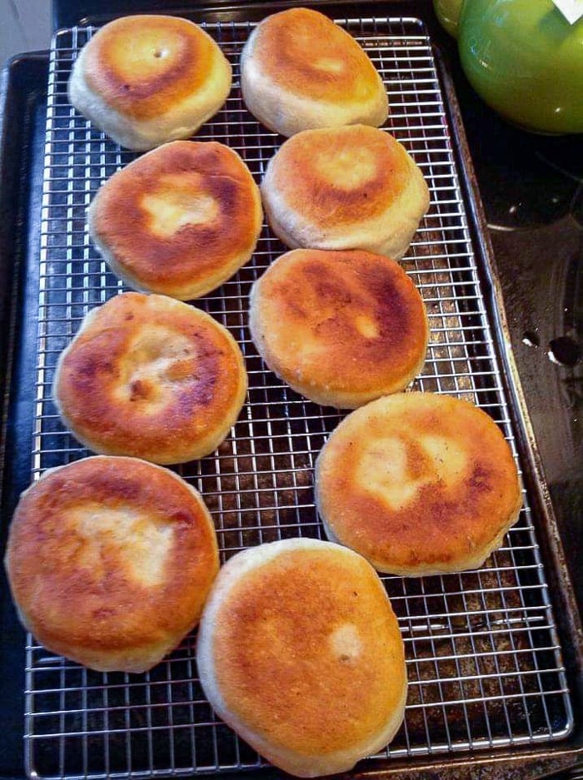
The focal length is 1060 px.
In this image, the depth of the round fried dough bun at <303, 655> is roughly 53 cm.
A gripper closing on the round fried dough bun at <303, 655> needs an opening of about 10 cm.
